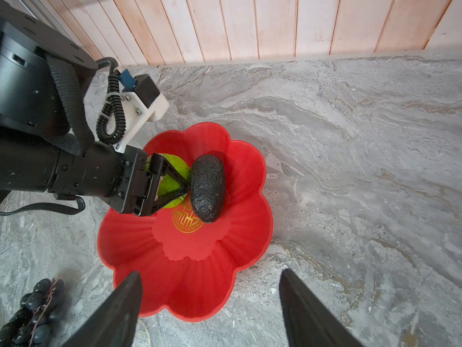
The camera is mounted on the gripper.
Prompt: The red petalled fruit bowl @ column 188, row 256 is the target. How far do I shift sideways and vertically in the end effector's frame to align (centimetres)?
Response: 2.7 centimetres left, then 13.8 centimetres down

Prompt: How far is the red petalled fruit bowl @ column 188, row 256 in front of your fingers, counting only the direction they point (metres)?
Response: 0.133 metres

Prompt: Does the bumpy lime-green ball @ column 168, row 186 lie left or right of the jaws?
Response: left

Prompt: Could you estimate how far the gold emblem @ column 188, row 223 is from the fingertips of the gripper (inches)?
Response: 8.2 inches

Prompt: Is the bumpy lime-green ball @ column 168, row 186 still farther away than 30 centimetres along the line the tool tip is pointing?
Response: no

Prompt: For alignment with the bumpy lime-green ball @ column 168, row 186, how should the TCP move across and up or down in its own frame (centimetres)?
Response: 5.1 centimetres left, then 4.7 centimetres down

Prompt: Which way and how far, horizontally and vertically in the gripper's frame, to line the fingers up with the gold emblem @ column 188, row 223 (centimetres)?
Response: 2.9 centimetres left, then 11.5 centimetres down

